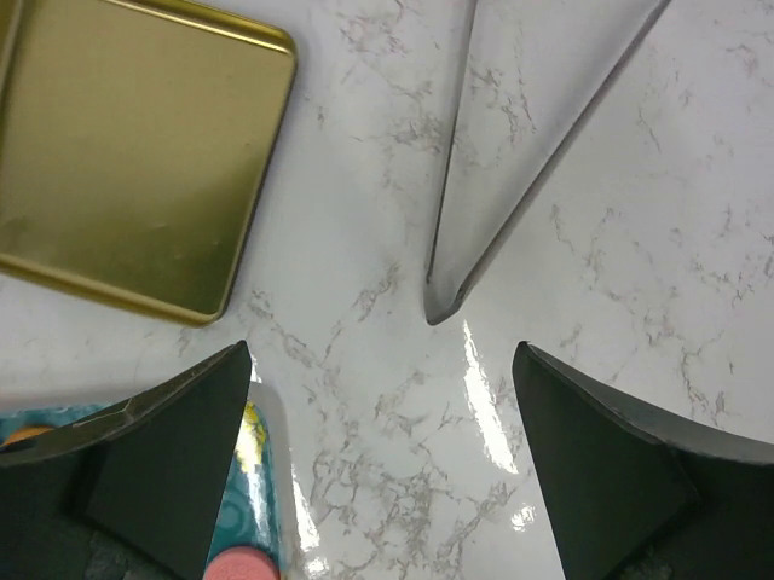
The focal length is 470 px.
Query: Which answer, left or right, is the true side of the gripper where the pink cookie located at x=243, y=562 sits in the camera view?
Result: left
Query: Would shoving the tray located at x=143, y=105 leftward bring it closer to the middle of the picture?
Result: no
